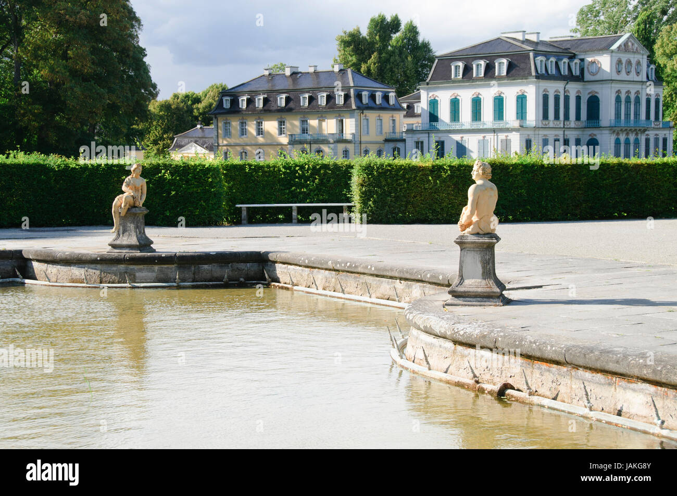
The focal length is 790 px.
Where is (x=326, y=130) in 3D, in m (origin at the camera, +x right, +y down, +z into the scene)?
(-0.99, -9.98, 67.25)

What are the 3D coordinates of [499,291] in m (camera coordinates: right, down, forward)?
(1.71, 0.46, 8.46)

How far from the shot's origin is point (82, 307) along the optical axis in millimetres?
11711

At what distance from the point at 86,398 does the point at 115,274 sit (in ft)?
24.1

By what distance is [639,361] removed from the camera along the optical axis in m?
5.70

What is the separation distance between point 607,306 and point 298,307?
4.78 meters

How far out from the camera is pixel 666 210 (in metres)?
27.2

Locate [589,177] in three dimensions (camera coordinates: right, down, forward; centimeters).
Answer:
(821, -230, 2597)

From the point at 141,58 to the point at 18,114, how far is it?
6953mm

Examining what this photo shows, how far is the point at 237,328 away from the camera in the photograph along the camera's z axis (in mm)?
9984

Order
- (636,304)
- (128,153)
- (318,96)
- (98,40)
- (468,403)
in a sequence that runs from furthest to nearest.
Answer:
(318,96) → (98,40) → (128,153) → (636,304) → (468,403)

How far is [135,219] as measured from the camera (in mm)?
14367

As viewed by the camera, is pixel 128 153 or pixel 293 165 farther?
pixel 128 153

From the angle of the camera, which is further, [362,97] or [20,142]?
[362,97]

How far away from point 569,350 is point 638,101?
61.5 m

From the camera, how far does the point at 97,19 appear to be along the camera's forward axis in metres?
37.5

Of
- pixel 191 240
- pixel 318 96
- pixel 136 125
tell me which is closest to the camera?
pixel 191 240

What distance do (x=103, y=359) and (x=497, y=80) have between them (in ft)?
178

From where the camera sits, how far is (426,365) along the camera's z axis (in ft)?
25.4

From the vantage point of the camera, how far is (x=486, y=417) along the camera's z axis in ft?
20.7

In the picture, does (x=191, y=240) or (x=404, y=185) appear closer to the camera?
(x=191, y=240)

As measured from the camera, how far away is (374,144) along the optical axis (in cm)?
6831

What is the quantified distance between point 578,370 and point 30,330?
268 inches
